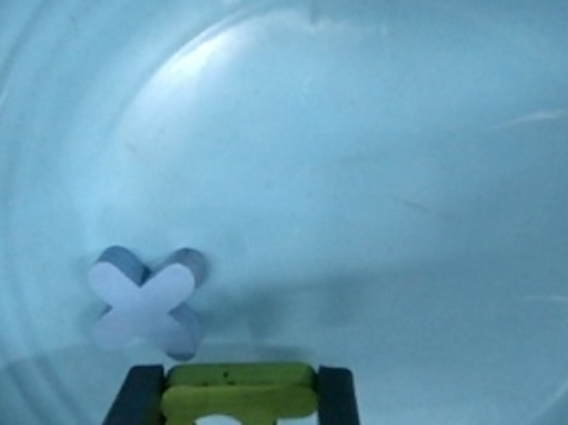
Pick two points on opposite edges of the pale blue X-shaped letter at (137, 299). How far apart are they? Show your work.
True size: about 2.1 cm
Edges: (97, 295), (192, 305)
Size in the image = sqrt((192 - 97)^2 + (305 - 295)^2) = 96 px
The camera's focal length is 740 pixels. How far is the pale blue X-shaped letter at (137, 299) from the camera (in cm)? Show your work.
Distance from the camera = focal length * true size / size in the image = 740 * 2.1 / 96 = 16.2 cm
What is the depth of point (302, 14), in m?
0.15
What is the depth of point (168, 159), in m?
0.16
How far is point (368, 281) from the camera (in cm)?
16.5
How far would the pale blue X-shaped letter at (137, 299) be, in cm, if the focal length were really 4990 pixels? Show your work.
Distance from the camera = focal length * true size / size in the image = 4990 * 2.1 / 96 = 109.2 cm
